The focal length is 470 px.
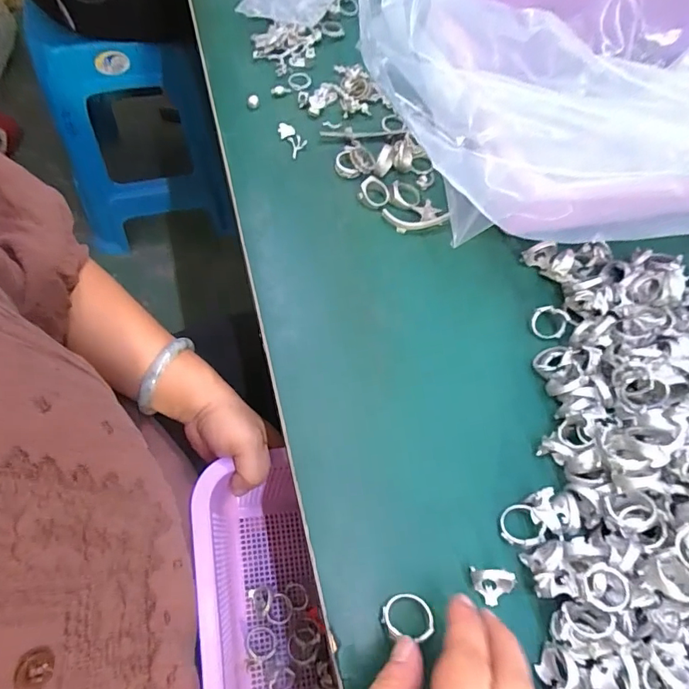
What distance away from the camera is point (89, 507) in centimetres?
18.3

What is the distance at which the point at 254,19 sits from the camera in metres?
0.433

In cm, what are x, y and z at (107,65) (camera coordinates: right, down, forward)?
(-40.7, -47.1, 79.0)

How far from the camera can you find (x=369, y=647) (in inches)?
9.79

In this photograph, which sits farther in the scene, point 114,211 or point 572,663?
point 114,211

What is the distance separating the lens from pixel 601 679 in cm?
23.7

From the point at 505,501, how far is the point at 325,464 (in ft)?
0.376

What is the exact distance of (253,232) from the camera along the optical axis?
36.9 centimetres

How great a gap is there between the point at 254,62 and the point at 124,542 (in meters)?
0.413

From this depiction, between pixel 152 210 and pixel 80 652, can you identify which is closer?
pixel 80 652

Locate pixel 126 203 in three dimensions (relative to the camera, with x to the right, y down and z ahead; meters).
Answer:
(-0.496, -0.314, 1.033)

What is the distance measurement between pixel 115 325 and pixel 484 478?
0.902 feet

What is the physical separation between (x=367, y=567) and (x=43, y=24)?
0.943 metres

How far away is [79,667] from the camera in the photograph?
15.6cm

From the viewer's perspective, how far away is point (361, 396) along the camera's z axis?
12.52 inches

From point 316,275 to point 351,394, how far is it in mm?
97

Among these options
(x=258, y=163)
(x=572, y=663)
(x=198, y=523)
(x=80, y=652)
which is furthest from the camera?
(x=258, y=163)

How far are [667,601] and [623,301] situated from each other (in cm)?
19.8

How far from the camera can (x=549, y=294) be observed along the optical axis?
37.1 cm

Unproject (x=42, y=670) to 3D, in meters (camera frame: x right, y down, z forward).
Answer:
(-0.106, 0.115, 0.147)

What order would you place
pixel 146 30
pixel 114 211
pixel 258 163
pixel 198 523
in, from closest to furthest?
pixel 198 523
pixel 258 163
pixel 146 30
pixel 114 211

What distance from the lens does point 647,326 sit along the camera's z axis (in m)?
0.331

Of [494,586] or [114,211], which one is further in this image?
[114,211]
